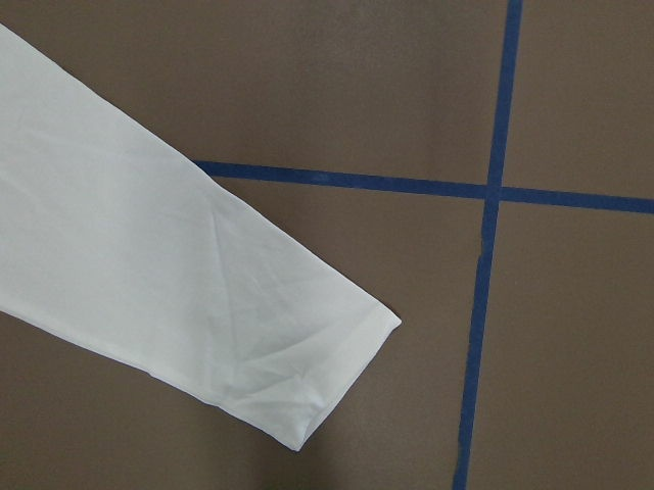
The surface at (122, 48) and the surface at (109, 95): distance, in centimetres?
3.4
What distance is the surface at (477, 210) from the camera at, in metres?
0.332
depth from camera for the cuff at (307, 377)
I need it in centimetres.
34.1
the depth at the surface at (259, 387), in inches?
13.5
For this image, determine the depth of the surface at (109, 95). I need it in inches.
13.2
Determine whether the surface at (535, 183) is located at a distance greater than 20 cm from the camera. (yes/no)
yes
